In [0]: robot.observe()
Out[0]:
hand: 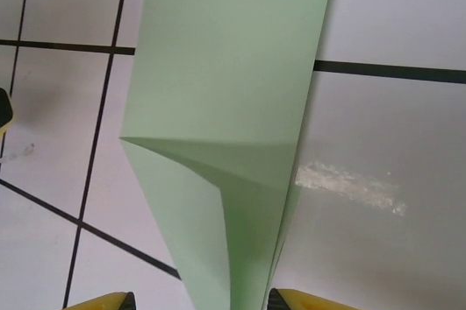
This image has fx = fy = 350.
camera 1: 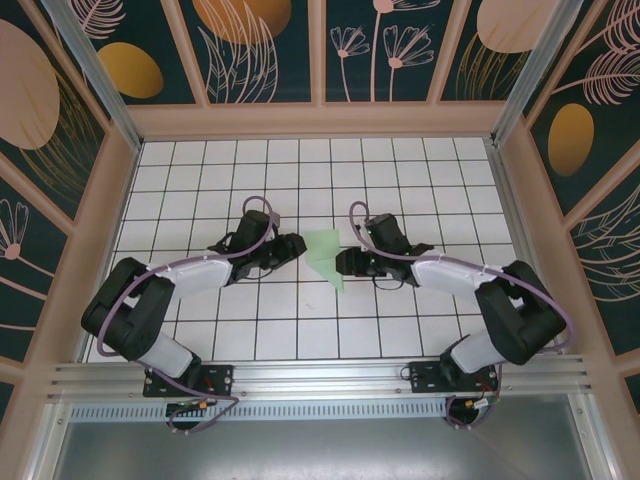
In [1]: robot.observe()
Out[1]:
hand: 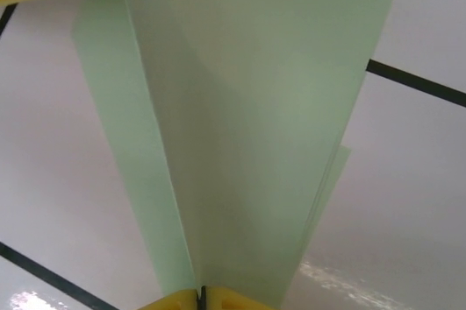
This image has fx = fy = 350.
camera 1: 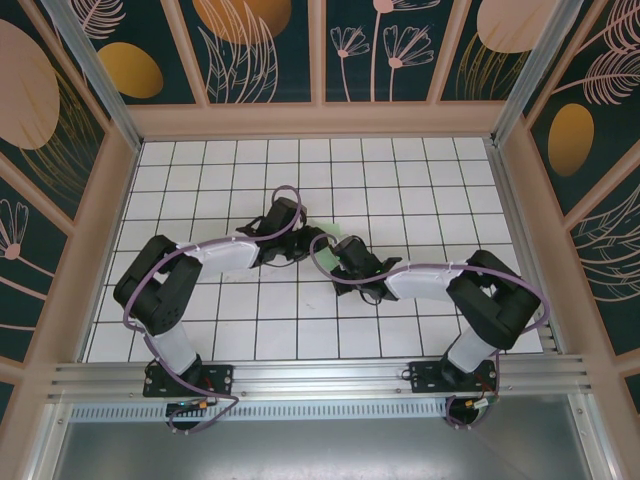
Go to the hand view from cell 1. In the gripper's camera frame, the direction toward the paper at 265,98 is up.
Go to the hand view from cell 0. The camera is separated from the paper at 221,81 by 15 cm.
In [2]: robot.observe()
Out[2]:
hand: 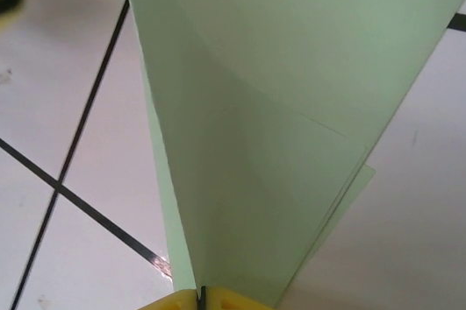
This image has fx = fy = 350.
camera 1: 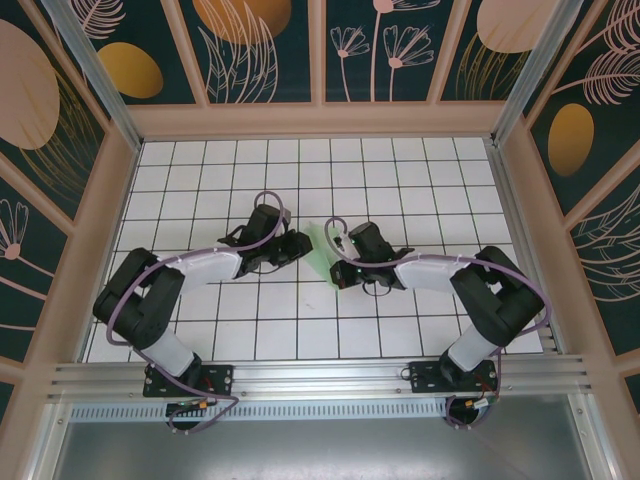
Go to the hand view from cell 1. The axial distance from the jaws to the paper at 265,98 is 4 cm.
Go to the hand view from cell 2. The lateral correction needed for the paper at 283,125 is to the right.
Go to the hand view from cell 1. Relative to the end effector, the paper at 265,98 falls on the right.
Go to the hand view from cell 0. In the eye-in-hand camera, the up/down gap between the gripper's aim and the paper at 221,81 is 4 cm up.
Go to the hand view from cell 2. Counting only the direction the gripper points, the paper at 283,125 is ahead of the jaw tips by 3 cm.
